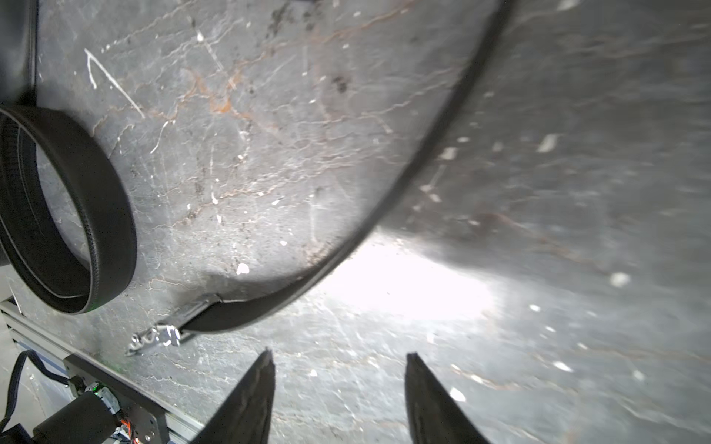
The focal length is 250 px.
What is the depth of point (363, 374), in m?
0.171
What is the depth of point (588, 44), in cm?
9.1
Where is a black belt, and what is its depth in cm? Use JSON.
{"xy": [75, 289], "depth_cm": 25.9}
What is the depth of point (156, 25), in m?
0.159
